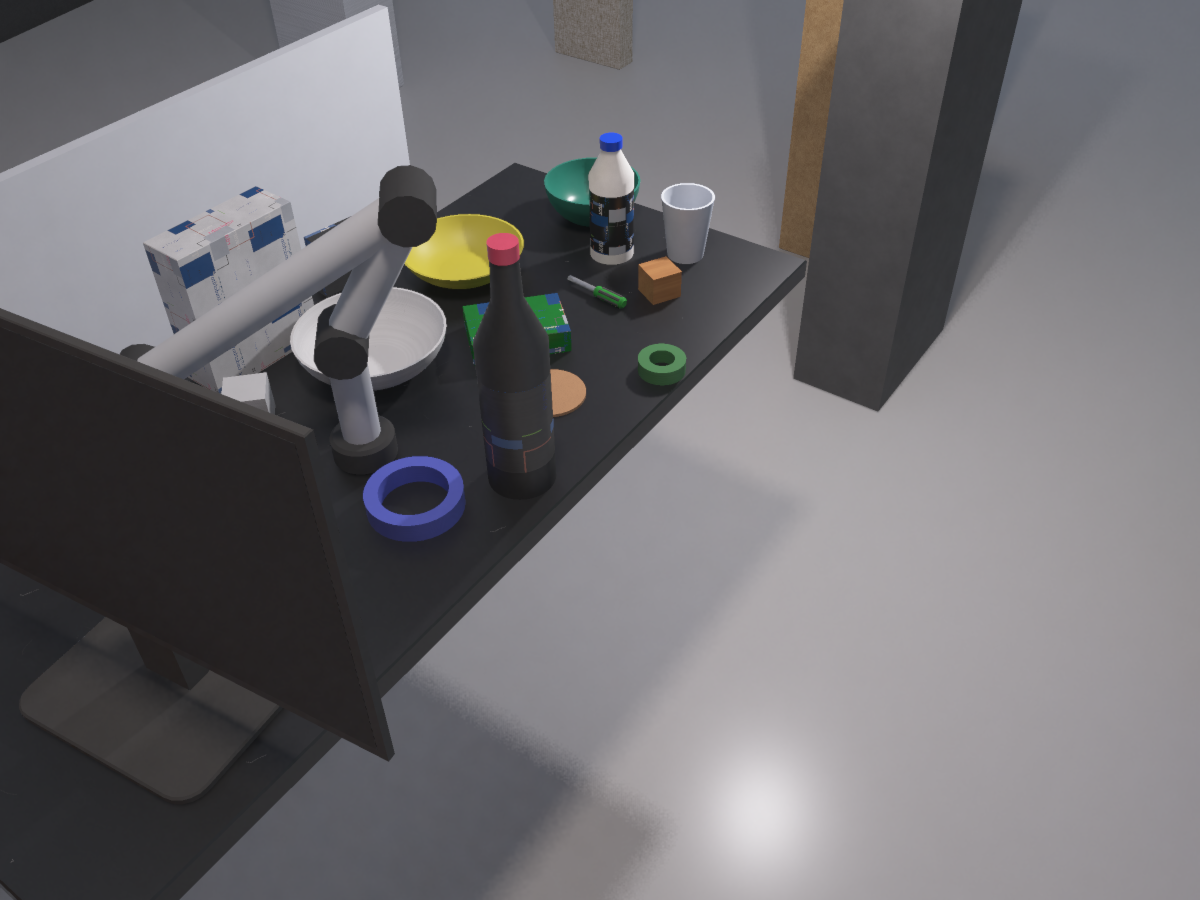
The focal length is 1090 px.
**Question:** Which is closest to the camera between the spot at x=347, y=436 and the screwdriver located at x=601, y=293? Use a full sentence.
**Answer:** In the depth comparison of the spot at x=347, y=436 and the screwdriver located at x=601, y=293, the closer one is the spot at x=347, y=436.

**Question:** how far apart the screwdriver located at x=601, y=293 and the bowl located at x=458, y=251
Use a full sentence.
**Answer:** Measured point to point, the screwdriver located at x=601, y=293 and the bowl located at x=458, y=251 are 0.24 meters apart.

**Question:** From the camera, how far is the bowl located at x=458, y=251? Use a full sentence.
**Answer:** As far as I can tell, the bowl located at x=458, y=251 is 1.56 meters from the camera.

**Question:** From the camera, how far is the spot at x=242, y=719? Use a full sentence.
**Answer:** Along the camera's viewing axis, the spot at x=242, y=719 is 0.98 meters out.

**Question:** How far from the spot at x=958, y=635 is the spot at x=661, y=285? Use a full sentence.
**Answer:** The distance from the spot at x=661, y=285 to the spot at x=958, y=635 is 0.99 meters.

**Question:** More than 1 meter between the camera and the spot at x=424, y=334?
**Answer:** Yes

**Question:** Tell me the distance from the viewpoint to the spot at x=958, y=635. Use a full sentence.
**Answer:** The spot at x=958, y=635 appears at a camera distance of 2.02 meters.

